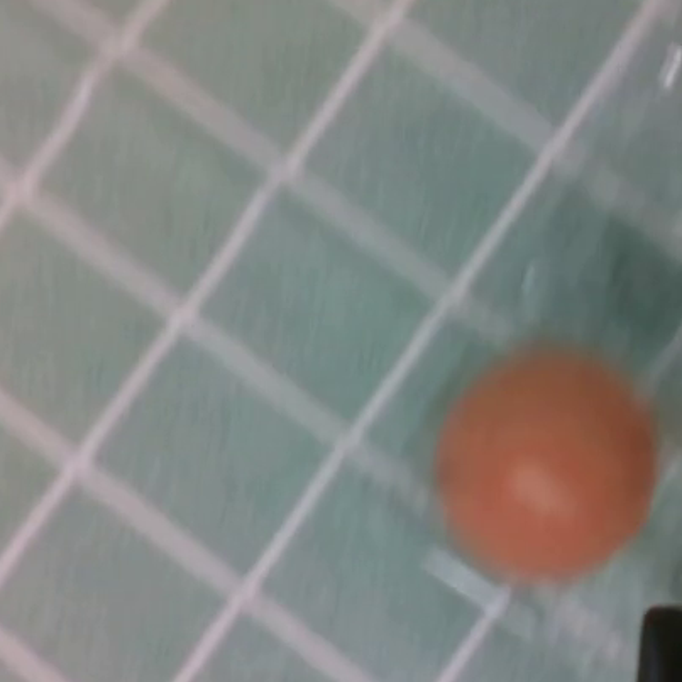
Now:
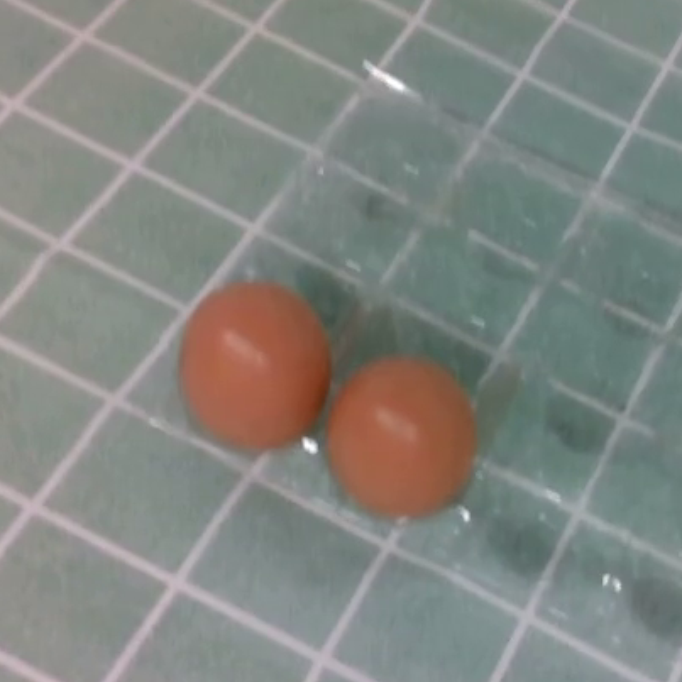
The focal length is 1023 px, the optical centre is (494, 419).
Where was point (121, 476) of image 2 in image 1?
[356, 550]
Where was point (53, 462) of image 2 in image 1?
[272, 523]
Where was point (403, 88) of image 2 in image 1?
out of view
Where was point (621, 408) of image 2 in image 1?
out of view
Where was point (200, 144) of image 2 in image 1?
[481, 15]
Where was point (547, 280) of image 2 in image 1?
out of view
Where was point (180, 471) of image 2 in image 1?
[431, 549]
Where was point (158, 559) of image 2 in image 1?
[399, 673]
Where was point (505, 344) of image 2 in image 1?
out of view
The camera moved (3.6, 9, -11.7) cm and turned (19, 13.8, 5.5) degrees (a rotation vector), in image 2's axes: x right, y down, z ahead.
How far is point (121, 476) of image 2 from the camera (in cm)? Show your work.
Match in image 1: (356, 550)
Lens distortion: small
With the camera's turn undone = (356, 550) rotated by (-19, -13.8, -5.5) degrees = (92, 978)
Parallax in y = 978 − 476 = 502 px
Pixels from centre = 978 − 419 = 559 px
Depth = (focal length × move down − pixels from centre × move ahead) ÷ parallax = (1023 × 9 − 559 × (-11.7)) ÷ 502 = (9207 − (-6540.3)) ÷ 502 = 15747.3 ÷ 502 = 31.4 cm
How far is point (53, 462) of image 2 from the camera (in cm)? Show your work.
Match in image 1: (272, 523)
Lens distortion: small
With the camera's turn undone = (272, 523) rotated by (-19, -13.8, -5.5) degrees = (-16, 961)
Parallax in y = 961 − 462 = 499 px
Pixels from centre = 961 − 419 = 542 px
Depth = (focal length × move down − pixels from centre × move ahead) ÷ parallax = (1023 × 9 − 542 × (-11.7)) ÷ 499 = (9207 − (-6341.4)) ÷ 499 = 15548.4 ÷ 499 = 31.2 cm
